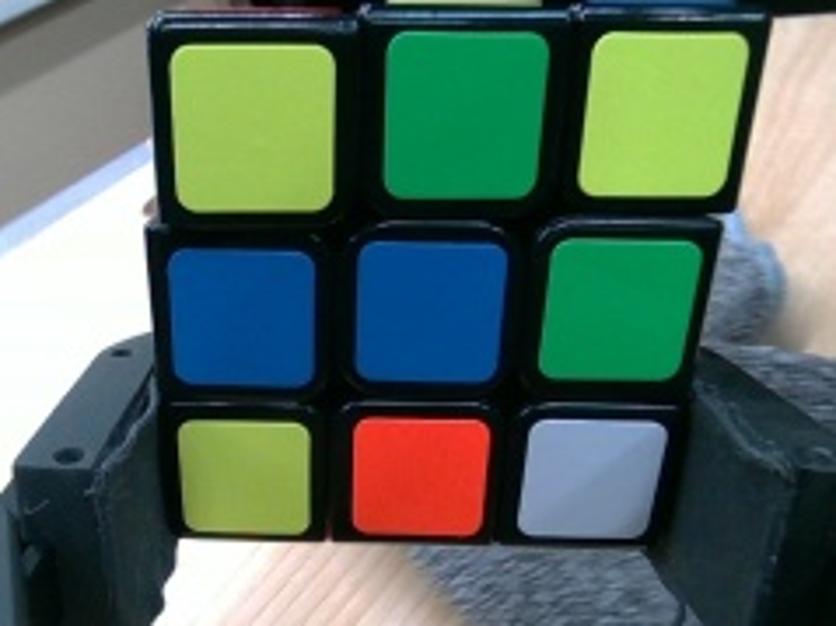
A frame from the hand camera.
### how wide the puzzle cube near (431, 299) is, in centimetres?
5.9

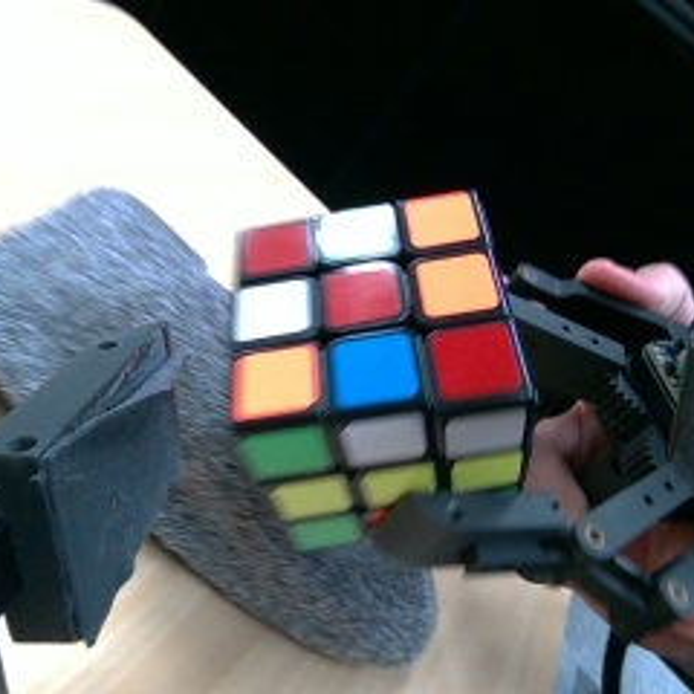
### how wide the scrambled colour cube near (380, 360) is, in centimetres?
5.8

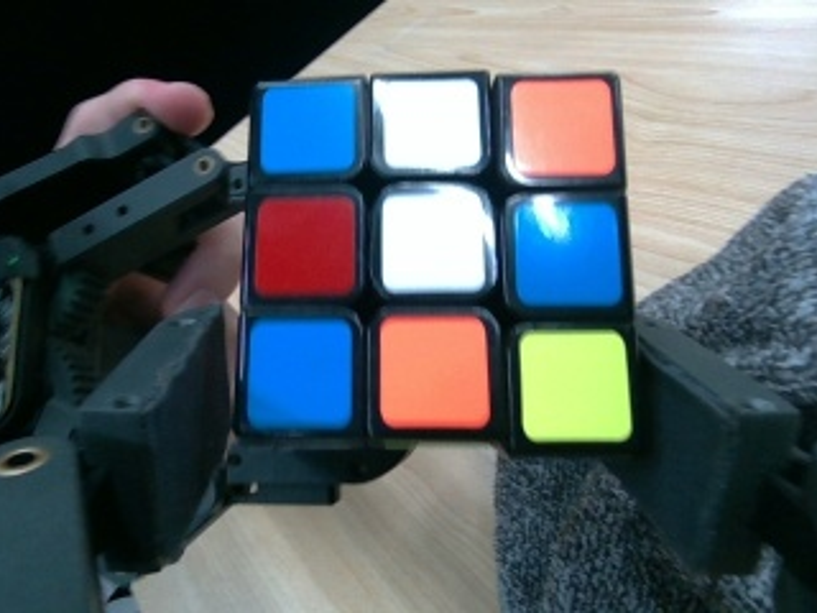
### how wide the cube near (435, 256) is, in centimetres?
1.6

